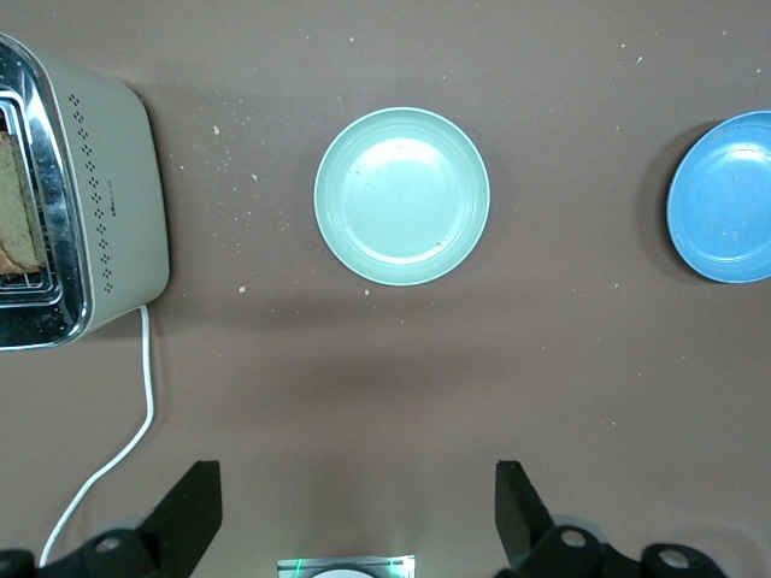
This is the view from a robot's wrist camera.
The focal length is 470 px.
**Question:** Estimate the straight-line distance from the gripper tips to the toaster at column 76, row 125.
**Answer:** 0.383 meters.

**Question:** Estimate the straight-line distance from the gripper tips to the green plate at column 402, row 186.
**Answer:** 0.423 meters.

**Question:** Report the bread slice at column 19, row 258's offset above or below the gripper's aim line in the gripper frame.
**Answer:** Up by 0.072 meters.

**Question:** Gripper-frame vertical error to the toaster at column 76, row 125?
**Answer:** Up by 0.180 meters.

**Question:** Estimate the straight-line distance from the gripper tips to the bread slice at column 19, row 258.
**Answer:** 0.351 meters.

